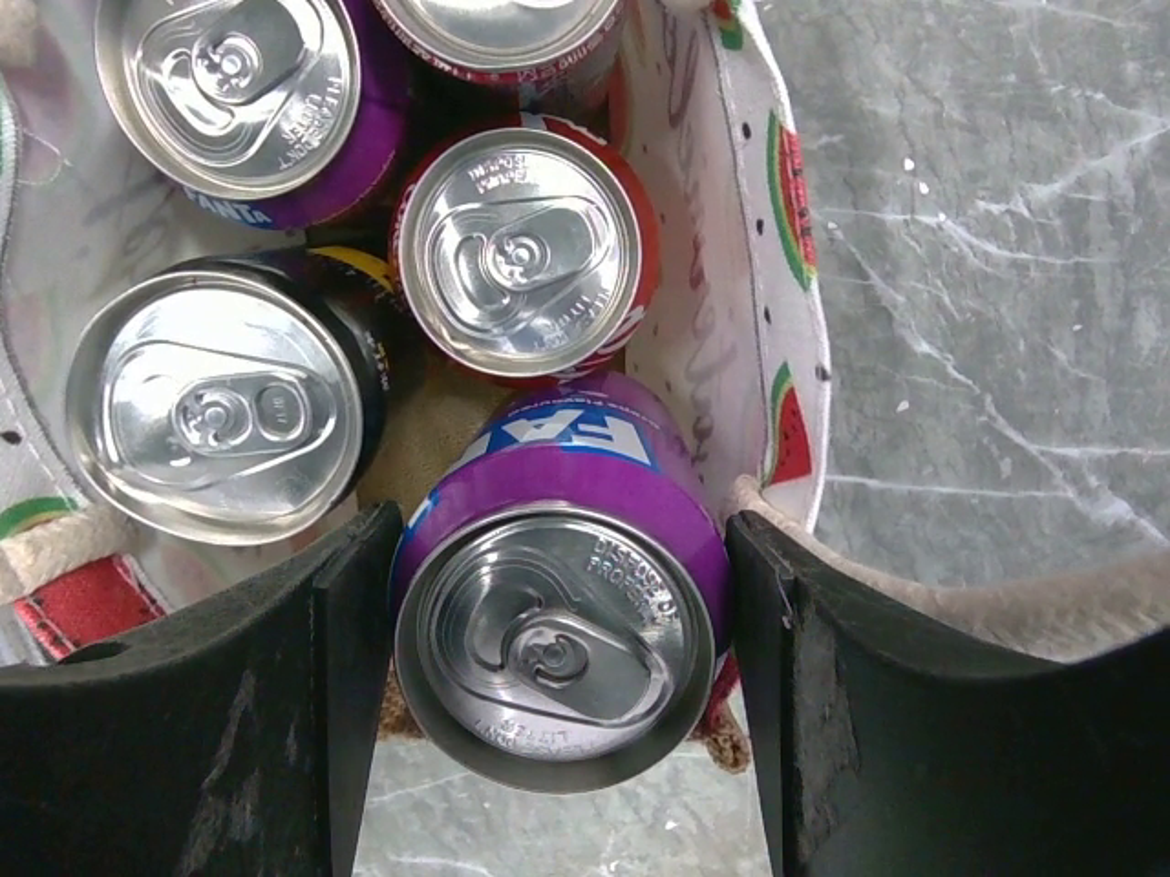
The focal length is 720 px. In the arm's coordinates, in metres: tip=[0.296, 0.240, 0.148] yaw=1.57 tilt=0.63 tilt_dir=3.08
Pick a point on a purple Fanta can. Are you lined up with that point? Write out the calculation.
Purple Fanta can: pixel (562, 583)
Where the gripper would land, going straight down: (583, 514)
Gap right in the picture ≈ -0.004 m
Gap up in the picture ≈ 0.002 m
Picture right, in the arm's axes = (cos(yaw), sin(yaw)) = (cos(1.57), sin(1.57)) = (0.001, 1.000)
Picture up, in the arm's axes = (-sin(yaw), cos(yaw)) = (-1.000, 0.001)
Move = gap right × picture right + gap up × picture up = -0.004 × (0.001, 1.000) + 0.002 × (-1.000, 0.001) = (-0.002, -0.004) m
Target = tip + move = (0.296, 0.240) + (-0.002, -0.004) = (0.294, 0.236) m
Length of the move = √((-0.002)² + (-0.004)²) = 0.004 m
Lined up (within 0.02 m)? 0.004 < 0.02, so yes
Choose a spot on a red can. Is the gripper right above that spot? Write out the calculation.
Red can: pixel (525, 227)
Where the gripper would land, going straight down: (583, 514)
Gap right in the picture ≈ -0.012 m
Gap up in the picture ≈ 0.058 m
Picture right, in the arm's axes = (cos(yaw), sin(yaw)) = (cos(1.57), sin(1.57)) = (0.001, 1.000)
Picture up, in the arm's axes = (-sin(yaw), cos(yaw)) = (-1.000, 0.001)
Move = gap right × picture right + gap up × picture up = -0.012 × (0.001, 1.000) + 0.058 × (-1.000, 0.001) = (-0.058, -0.012) m
Target = tip + move = (0.296, 0.240) + (-0.058, -0.012) = (0.238, 0.228) m
Length of the move = √((-0.058)² + (-0.012)²) = 0.059 m
Lined up (within 0.02 m)? 0.059 ≥ 0.02, so no
